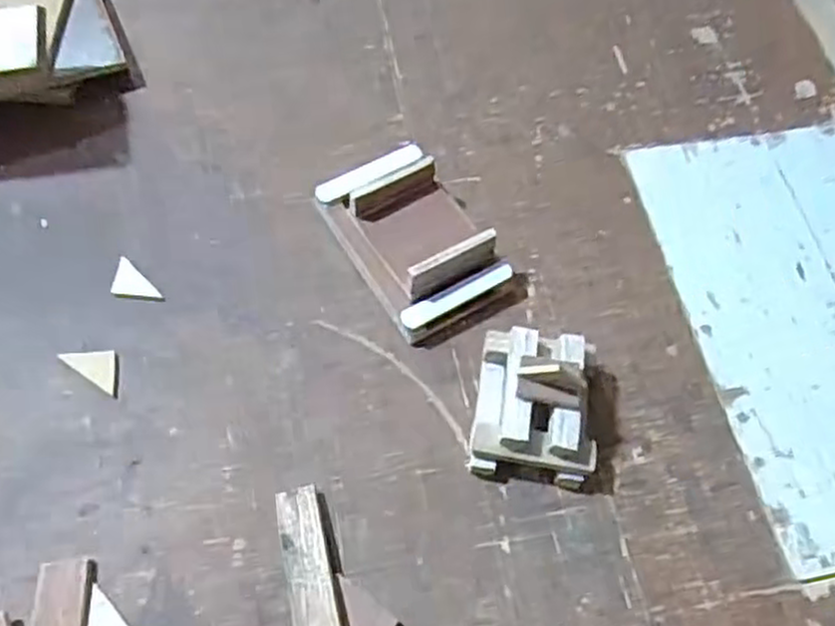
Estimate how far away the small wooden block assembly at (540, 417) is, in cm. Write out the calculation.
Endpoints: (568, 333), (568, 488)
True size ≈ 10.7 cm
Size in the image = 488 - 333 = 155 px
Focal length ≈ 770 px
Distance = focal length · true size / size in the image = 770 · 10.7 / 155 = 53.2 cm
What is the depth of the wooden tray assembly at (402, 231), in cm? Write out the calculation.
Endpoints: (366, 163), (468, 316)
True size ≈ 14.3 cm
Size in the image = √((468 - 366)² + (316 - 163)²) = 184 px
Distance = focal length · true size / size in the image = 770 · 14.3 / 184 = 59.8 cm
